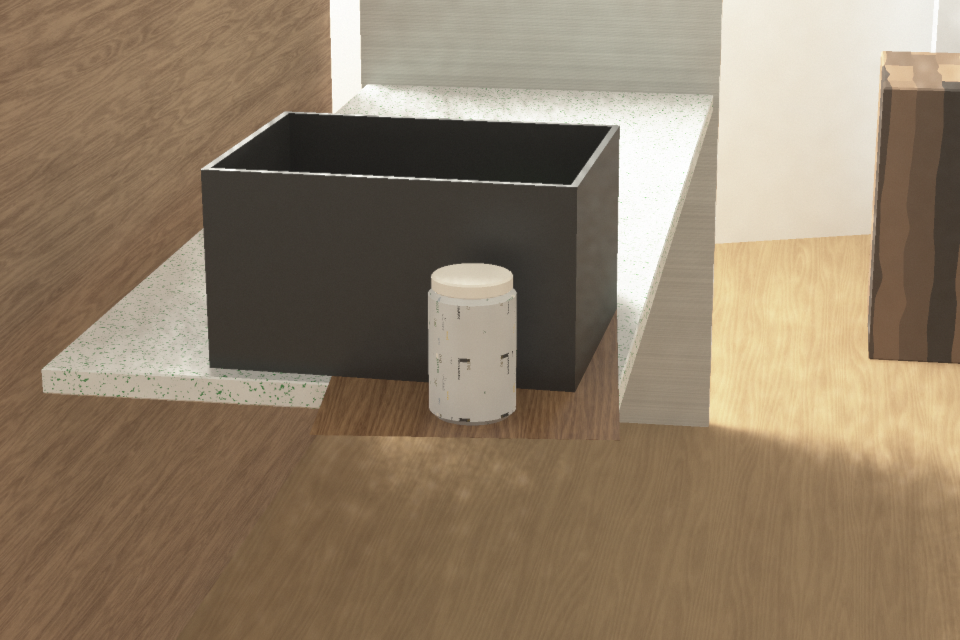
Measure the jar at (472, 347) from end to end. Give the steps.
Real size ≈ 16.1 cm
Edge pixels: (472, 263), (472, 424)
Apparent size = 424 - 263 = 161 px
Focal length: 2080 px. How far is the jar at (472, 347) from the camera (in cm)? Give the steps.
Depth = focal length × real size / apparent size = 2080 × 16.1 / 161 = 208.0 cm
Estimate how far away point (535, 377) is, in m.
2.18
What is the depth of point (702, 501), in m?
3.51
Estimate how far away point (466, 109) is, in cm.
354.7
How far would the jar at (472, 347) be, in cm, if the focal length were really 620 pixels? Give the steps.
Depth = focal length × real size / apparent size = 620 × 16.1 / 161 = 62.0 cm
